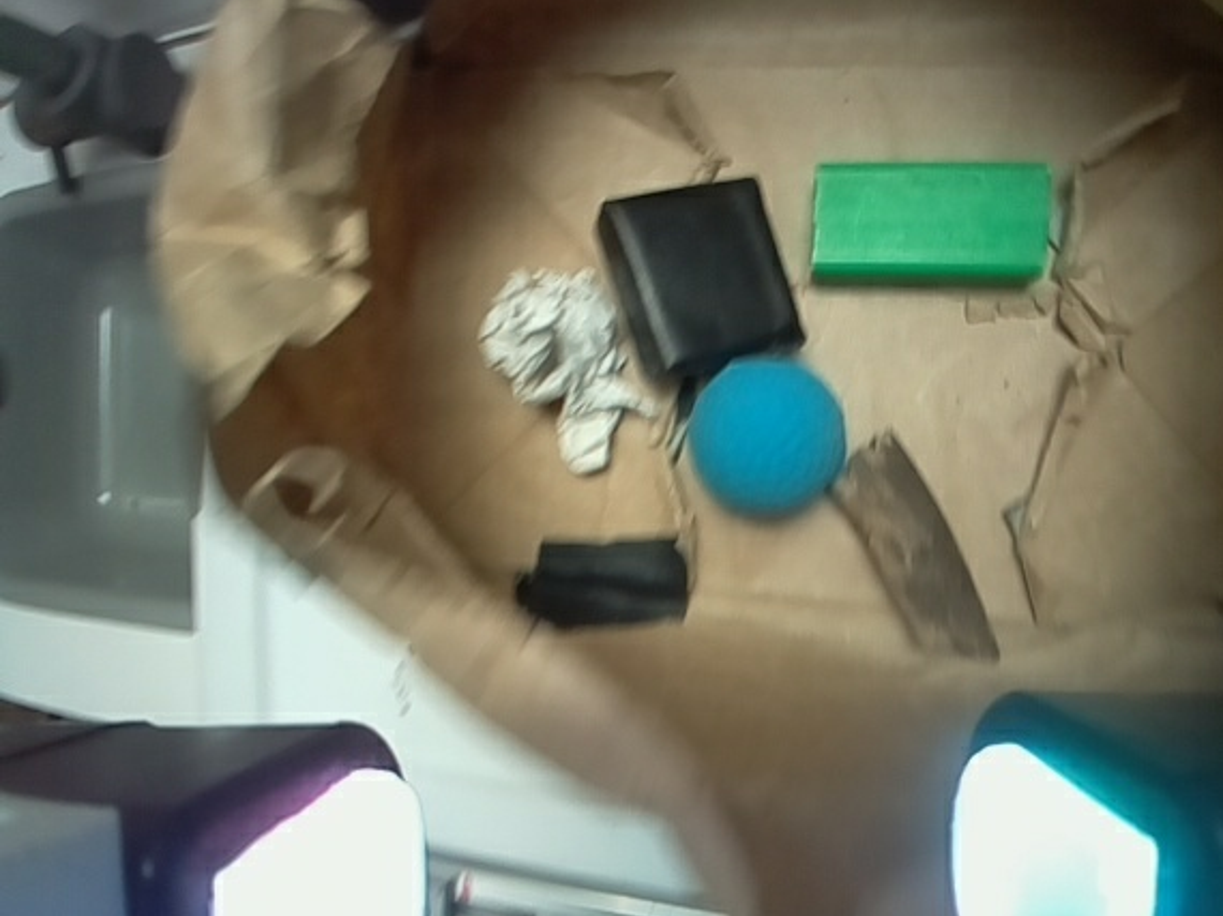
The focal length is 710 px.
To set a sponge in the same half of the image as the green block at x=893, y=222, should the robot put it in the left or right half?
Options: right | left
right
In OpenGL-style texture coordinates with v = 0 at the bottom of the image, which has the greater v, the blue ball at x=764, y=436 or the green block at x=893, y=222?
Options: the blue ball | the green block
the green block
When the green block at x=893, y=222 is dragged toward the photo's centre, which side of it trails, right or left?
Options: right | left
right
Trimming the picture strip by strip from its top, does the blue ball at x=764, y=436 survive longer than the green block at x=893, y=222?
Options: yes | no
yes
